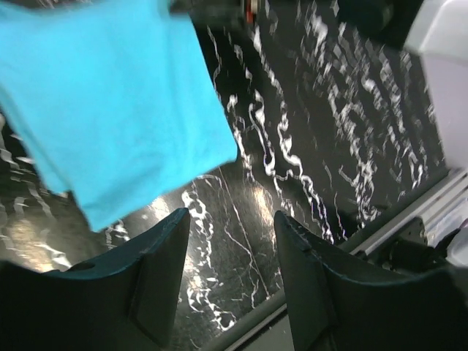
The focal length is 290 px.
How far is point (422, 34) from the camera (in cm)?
25.8
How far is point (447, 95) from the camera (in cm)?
62.9
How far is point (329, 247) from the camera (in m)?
0.093
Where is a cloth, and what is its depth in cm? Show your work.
Location: (110, 100)
Edge pixels: (17, 132), (197, 39)
Apparent size = sqrt((197 - 17)^2 + (132 - 39)^2) = 203 px
Real size ≈ 21.4 cm
Depth = focal length * real size / apparent size = 290 * 21.4 / 203 = 30.6 cm
